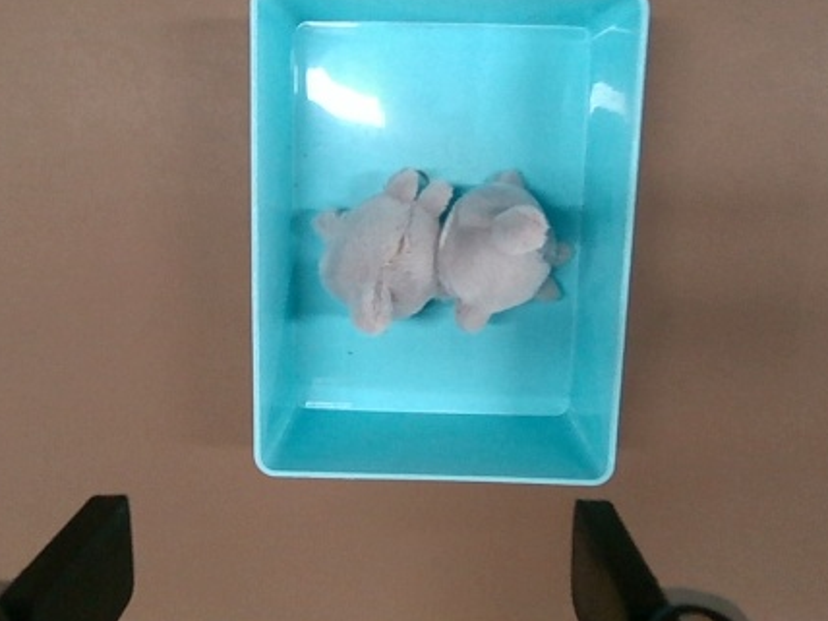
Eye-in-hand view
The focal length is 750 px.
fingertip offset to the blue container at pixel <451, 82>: right: 4.9 cm; up: 15.9 cm; forward: 40.9 cm
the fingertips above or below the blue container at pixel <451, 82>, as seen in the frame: below
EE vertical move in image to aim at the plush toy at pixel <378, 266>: up
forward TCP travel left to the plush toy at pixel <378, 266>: 35.2 cm
